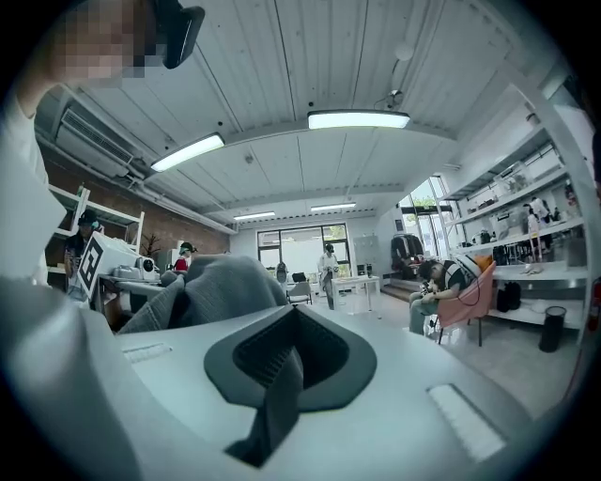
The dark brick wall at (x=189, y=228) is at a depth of 3.30 m.
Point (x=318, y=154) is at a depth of 2.18 m.
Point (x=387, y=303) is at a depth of 2.69 m.
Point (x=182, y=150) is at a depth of 1.25 m.
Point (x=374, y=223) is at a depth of 4.44 m.
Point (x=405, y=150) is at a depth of 1.98 m.
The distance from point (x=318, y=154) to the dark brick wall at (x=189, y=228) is 3.69 m.
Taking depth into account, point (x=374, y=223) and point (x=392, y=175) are 1.97 m apart.
